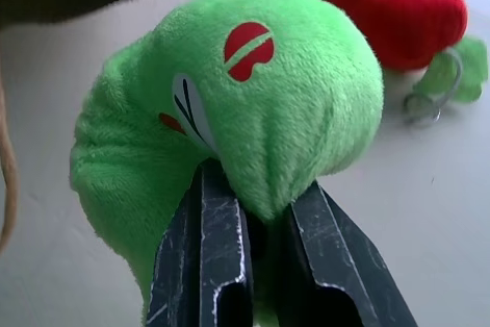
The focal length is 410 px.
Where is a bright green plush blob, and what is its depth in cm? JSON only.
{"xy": [284, 127], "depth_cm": 7.3}
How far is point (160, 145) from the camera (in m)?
0.11
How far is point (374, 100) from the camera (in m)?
0.08
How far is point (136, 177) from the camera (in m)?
0.11
